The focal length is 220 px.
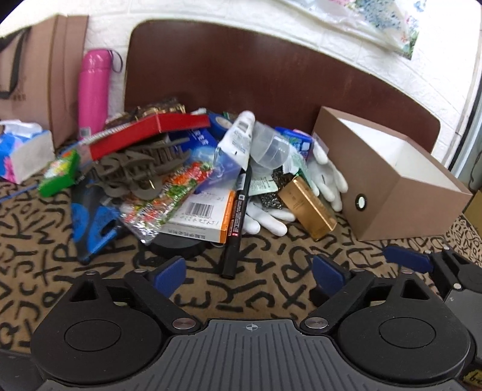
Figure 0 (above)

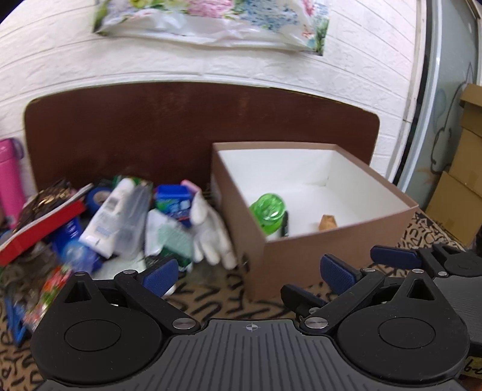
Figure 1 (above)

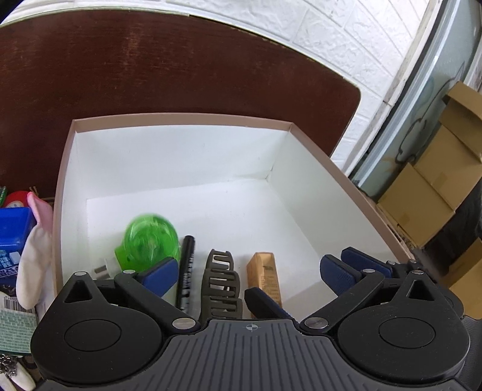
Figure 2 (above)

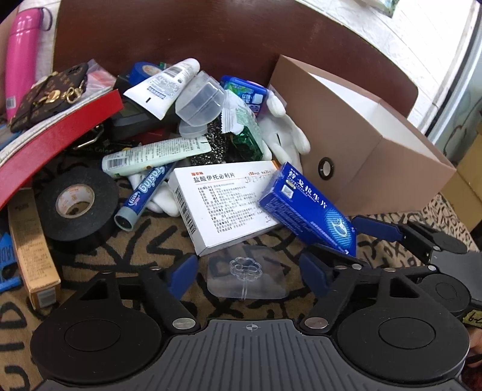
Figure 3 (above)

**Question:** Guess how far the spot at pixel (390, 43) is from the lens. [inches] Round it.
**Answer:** Somewhere near 15in.

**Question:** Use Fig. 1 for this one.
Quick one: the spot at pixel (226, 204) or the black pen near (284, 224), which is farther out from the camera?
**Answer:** The black pen near (284, 224) is deeper.

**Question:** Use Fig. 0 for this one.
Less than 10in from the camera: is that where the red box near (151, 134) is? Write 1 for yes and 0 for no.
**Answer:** 1

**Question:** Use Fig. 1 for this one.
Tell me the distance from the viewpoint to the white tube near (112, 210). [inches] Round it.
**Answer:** The white tube near (112, 210) sits about 11in away.

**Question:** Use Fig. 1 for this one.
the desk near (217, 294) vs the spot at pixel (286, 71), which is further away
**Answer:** The spot at pixel (286, 71).

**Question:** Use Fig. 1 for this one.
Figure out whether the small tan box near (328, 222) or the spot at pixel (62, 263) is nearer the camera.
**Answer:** The spot at pixel (62, 263).

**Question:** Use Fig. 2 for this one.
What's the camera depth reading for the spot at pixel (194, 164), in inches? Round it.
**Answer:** That's 12in.

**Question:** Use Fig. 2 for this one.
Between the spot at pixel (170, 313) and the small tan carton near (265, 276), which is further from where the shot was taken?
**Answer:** It's the small tan carton near (265, 276).

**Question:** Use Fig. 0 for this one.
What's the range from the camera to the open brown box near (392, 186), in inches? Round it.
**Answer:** I'd say 10in.

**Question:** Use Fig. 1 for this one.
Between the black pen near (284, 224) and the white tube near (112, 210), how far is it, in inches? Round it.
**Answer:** I'd say 11in.

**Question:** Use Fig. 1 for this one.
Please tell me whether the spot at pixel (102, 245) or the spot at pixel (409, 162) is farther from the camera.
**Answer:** The more distant is the spot at pixel (409, 162).

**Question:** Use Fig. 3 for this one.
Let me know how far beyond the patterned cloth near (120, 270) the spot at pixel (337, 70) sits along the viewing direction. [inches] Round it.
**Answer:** Looks like 10in.

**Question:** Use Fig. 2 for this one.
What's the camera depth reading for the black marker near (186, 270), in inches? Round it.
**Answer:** I'd estimate 9in.

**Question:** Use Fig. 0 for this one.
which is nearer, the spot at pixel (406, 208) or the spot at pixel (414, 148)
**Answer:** the spot at pixel (406, 208)

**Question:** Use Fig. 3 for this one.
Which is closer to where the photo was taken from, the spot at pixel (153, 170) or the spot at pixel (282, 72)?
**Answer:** The spot at pixel (153, 170).

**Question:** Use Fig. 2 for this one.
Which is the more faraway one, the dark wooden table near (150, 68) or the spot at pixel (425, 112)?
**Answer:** The spot at pixel (425, 112) is the more distant one.

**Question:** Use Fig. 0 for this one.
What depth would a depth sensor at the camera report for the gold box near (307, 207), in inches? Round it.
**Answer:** About 11in.

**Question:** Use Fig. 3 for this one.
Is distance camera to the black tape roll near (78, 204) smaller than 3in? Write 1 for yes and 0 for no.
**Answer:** 0

